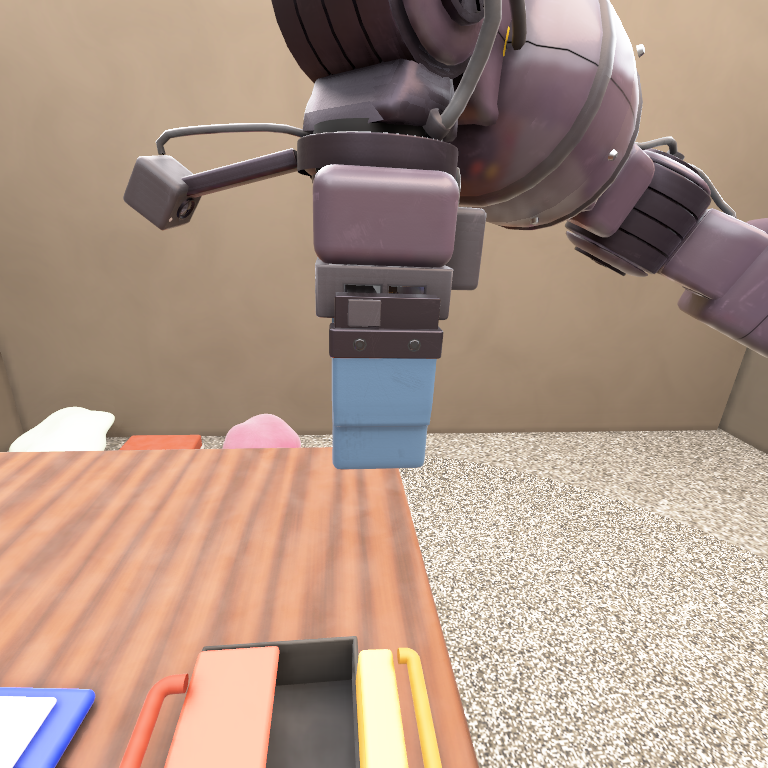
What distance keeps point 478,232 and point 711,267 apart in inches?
12.58

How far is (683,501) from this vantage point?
6.587 feet

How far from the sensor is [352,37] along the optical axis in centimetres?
15.5

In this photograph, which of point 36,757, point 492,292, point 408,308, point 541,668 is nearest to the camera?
point 408,308

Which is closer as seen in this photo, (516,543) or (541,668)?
(541,668)

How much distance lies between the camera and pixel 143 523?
0.578 meters

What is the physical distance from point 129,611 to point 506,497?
1.756m

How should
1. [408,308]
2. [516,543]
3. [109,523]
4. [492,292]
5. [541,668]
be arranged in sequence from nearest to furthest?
[408,308]
[109,523]
[541,668]
[516,543]
[492,292]

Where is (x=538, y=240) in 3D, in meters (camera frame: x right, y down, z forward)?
(0.792, -0.735, 2.201)

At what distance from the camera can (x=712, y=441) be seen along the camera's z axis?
2611 millimetres

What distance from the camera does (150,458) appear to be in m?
0.730

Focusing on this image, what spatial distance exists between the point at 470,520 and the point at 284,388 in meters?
1.181

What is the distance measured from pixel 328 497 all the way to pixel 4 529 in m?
0.418

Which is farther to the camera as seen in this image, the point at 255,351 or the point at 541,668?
the point at 255,351

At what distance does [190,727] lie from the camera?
0.964 ft

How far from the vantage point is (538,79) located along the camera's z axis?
0.196 metres

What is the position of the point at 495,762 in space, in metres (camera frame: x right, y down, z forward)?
(0.258, 0.877, 0.996)

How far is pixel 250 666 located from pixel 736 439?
10.674 feet

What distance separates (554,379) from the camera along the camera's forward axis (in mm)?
2500

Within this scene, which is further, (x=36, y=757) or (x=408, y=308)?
(x=36, y=757)

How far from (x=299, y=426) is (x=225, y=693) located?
2138 mm

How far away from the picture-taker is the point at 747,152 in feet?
7.096

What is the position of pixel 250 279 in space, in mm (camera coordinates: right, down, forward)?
(-656, -513, 2110)
